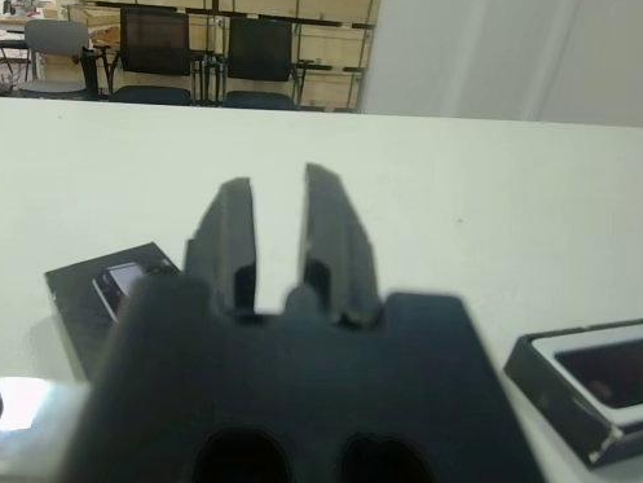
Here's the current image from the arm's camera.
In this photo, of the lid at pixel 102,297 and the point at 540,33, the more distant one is the point at 540,33.
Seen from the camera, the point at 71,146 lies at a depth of 39.9 centimeters.
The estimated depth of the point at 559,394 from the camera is 17.9 centimeters.
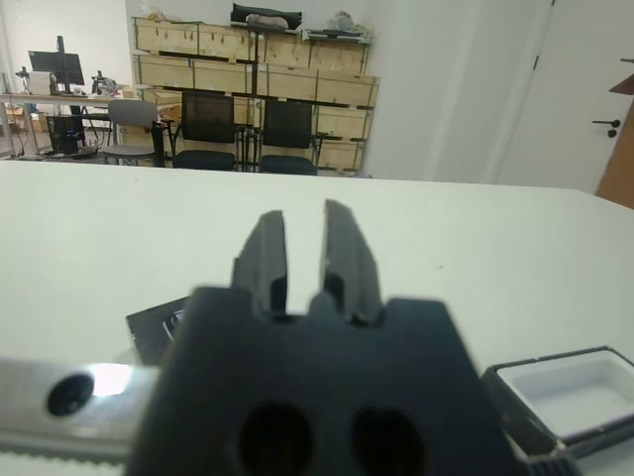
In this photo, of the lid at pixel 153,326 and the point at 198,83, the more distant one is the point at 198,83.
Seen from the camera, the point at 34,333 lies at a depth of 20.8 centimeters.
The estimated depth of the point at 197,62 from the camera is 231.9 centimeters.
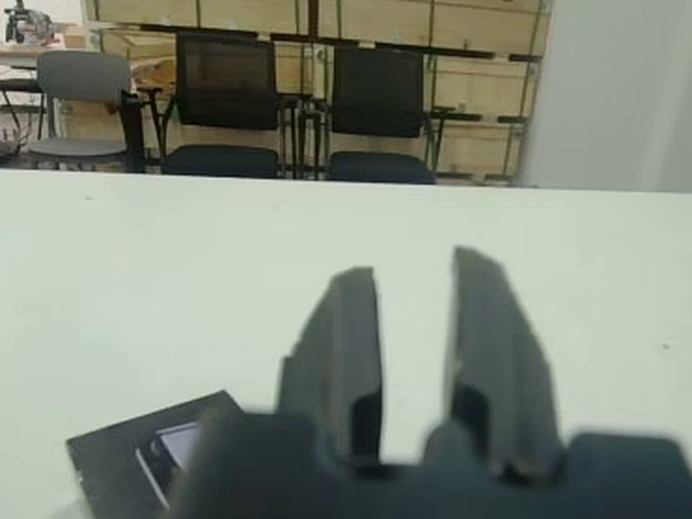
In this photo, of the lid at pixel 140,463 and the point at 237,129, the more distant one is the point at 237,129.
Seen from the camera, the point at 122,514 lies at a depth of 17.4 centimeters.
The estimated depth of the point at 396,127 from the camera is 243.8 centimeters.
